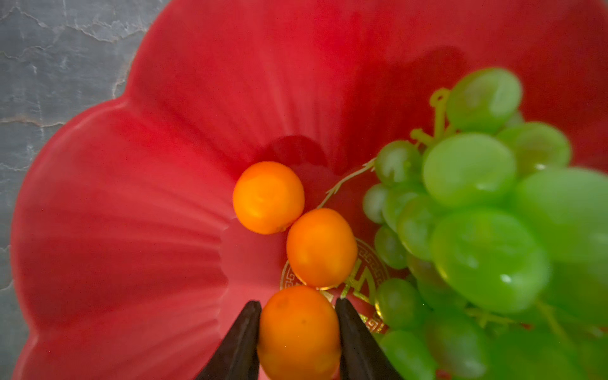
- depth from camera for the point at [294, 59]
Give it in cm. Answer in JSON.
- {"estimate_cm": 8.5}
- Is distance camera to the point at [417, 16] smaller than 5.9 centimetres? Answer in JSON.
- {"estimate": false}
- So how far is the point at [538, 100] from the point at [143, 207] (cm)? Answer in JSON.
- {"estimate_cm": 16.1}
